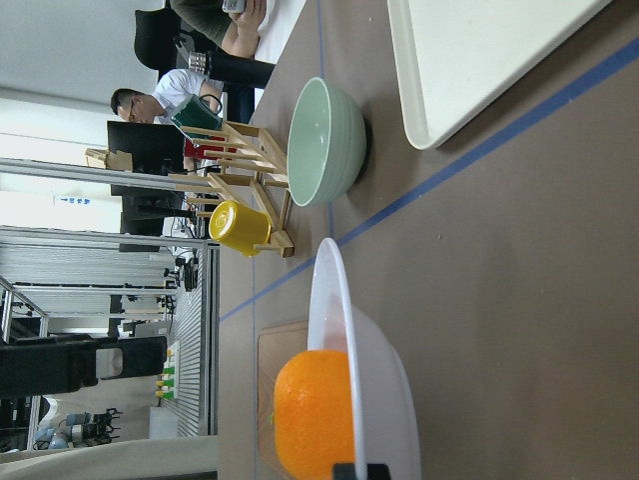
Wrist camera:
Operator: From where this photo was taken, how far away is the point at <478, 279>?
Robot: 0.315m or so.
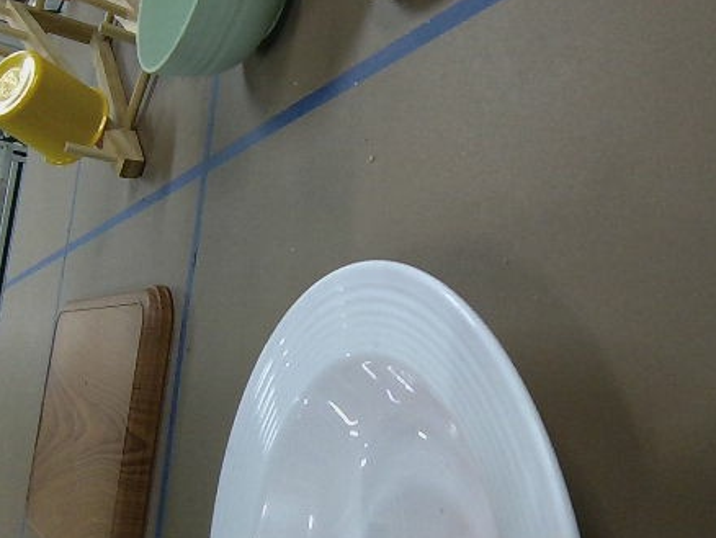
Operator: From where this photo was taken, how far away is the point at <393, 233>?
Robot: 0.306m or so.
